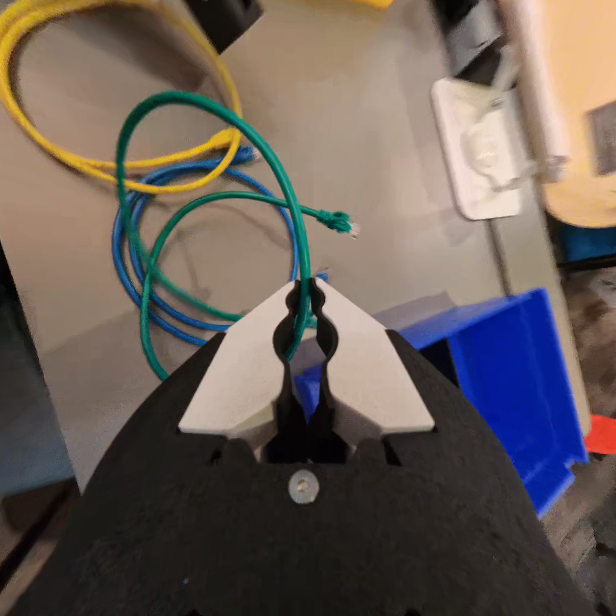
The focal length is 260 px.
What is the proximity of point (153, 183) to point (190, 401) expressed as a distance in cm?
23.5

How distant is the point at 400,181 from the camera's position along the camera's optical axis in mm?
360

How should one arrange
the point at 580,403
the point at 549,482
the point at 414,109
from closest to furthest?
the point at 549,482, the point at 414,109, the point at 580,403

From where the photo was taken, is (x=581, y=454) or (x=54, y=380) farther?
(x=581, y=454)

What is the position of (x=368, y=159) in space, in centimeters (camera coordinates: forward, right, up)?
(33.9, 7.9, 19.4)

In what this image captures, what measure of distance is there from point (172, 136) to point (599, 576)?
10.445 feet

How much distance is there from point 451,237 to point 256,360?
1.336 ft

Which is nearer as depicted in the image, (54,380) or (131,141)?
(54,380)

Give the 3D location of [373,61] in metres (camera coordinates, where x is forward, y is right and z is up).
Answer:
(0.357, 0.090, 0.340)

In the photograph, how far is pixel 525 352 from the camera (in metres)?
0.327

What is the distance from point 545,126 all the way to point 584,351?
2378 millimetres

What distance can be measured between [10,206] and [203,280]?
0.143 meters

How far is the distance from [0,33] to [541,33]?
500mm

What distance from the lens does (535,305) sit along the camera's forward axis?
30.5 cm

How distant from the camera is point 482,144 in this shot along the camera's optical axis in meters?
0.426

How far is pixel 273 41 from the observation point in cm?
29.6

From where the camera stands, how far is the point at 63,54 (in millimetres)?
214

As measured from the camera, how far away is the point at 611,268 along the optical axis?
78.72 inches

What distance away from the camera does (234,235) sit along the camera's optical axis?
26.0 centimetres

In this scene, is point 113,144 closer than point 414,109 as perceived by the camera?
Yes

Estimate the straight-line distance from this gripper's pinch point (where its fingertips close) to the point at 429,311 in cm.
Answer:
27.0

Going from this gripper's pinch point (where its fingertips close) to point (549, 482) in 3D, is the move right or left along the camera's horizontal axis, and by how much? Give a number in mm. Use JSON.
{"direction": "right", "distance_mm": 268}

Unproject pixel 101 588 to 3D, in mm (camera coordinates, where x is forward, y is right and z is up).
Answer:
(38, -31, -42)

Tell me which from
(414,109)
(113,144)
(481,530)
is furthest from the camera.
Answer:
(414,109)

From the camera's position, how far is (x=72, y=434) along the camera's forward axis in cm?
19.8

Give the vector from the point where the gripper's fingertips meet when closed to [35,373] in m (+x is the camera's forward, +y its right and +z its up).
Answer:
(0.105, -0.271, -0.080)

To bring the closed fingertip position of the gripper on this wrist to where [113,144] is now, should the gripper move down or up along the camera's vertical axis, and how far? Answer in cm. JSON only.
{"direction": "up", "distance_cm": 12.6}
